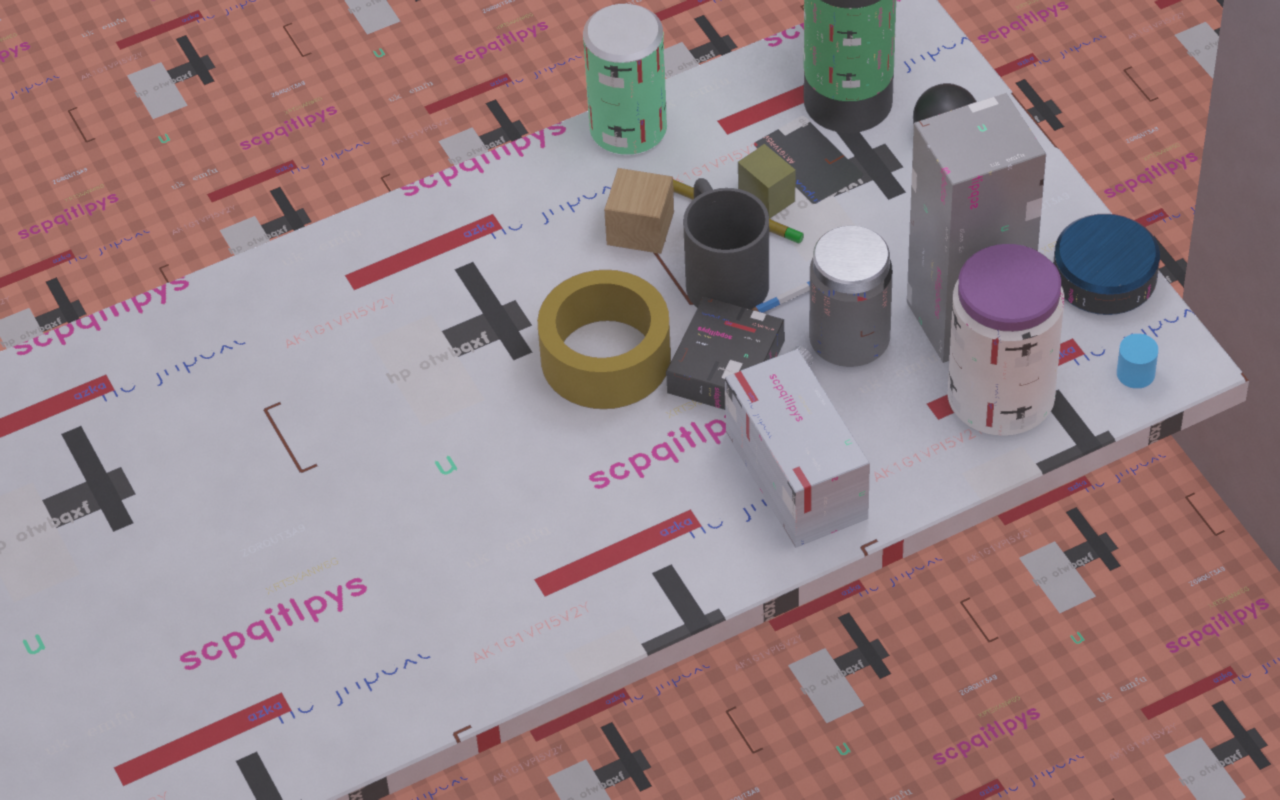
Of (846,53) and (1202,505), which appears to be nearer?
(846,53)

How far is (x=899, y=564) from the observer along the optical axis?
3722 mm

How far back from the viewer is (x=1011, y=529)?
374.5 centimetres

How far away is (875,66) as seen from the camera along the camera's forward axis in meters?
2.854

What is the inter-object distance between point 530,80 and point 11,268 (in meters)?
0.664

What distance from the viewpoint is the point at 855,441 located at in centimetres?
261.8

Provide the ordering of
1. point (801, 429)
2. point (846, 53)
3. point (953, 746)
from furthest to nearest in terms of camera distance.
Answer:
point (953, 746) > point (846, 53) > point (801, 429)

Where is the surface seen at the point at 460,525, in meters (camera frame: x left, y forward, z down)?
(0.139, 2.673, 0.097)

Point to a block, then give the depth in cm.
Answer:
(639,210), 280.4 cm

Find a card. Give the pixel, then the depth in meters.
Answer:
(812, 159), 2.892 meters

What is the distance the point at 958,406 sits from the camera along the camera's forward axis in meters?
2.703

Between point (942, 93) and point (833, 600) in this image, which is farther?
point (833, 600)

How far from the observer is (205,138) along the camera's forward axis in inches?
163.00

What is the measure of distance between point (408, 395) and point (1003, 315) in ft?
1.605

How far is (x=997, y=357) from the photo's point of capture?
8.613 ft

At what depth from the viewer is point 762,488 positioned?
2675 mm

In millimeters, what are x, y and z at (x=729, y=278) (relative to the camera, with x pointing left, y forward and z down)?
(-72, 2752, -97)

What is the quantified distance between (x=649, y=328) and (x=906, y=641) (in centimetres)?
102.4

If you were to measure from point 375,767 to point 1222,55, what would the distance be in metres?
1.260
